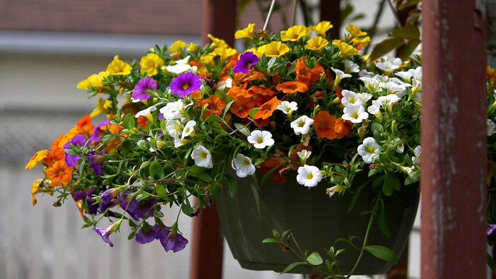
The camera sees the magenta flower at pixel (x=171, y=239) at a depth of 4.4 feet.
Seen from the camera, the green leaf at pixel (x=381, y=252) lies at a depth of 4.1 feet.
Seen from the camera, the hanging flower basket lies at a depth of 4.4 feet.
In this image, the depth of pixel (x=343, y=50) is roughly 4.5 feet.
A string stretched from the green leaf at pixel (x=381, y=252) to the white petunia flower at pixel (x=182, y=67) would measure 1.4 feet.
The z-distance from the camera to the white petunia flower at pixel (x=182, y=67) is 4.7 feet.
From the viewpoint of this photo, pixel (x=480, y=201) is 3.4 feet away.
